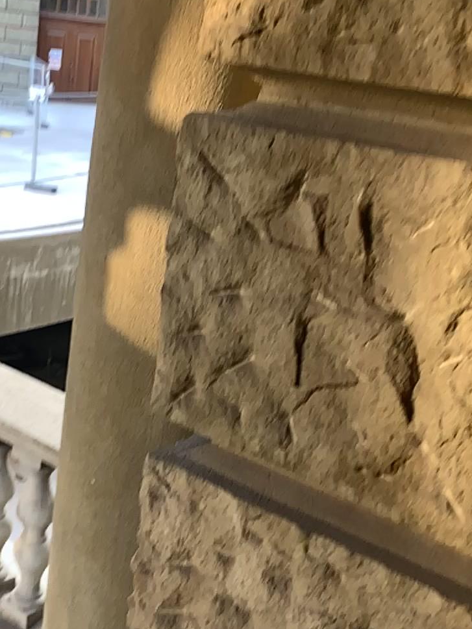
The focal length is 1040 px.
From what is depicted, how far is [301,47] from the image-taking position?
1.28m

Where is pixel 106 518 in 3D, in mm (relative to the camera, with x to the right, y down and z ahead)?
(-272, 431, 2173)

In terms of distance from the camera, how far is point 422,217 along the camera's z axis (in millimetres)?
1211

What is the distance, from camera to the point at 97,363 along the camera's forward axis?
2105mm

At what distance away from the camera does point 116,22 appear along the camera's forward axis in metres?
1.95

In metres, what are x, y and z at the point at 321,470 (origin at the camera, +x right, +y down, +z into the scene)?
(0.11, 0.20, 1.37)

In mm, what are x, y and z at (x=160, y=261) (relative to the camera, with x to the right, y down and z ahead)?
(-135, -96, 1843)

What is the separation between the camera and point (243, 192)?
53.4 inches

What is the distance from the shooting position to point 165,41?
1.89m

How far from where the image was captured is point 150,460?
157 cm

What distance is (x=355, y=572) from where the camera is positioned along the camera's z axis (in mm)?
1344

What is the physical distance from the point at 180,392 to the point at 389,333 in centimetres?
35

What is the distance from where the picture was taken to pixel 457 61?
3.82 ft

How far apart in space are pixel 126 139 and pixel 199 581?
0.87m
